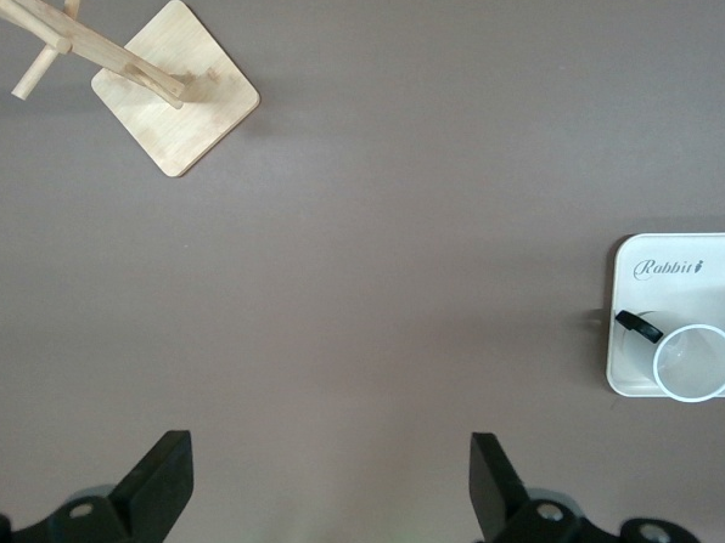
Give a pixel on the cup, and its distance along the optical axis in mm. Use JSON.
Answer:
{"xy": [695, 363], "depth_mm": 585}

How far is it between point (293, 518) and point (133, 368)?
0.322 metres

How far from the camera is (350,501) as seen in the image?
2.235 ft

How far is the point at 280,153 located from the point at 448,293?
0.943 ft

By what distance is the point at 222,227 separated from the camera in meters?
0.632

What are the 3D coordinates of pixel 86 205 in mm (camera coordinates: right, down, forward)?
(-374, -89, 636)

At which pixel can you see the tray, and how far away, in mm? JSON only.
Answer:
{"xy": [648, 252], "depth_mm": 609}

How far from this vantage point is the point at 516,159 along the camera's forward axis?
23.76 inches

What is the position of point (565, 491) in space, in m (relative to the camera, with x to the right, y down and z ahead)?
(0.290, 0.315, 0.665)

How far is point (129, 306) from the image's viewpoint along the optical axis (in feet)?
2.142

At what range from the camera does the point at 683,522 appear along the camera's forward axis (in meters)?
0.664

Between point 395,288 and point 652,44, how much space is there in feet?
1.425

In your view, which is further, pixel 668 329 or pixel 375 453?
pixel 375 453

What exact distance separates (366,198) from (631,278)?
0.363 m

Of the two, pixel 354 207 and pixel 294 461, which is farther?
pixel 294 461

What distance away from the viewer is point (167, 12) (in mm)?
589

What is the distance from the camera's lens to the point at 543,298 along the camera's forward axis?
0.628 meters

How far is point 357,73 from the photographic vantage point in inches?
23.50
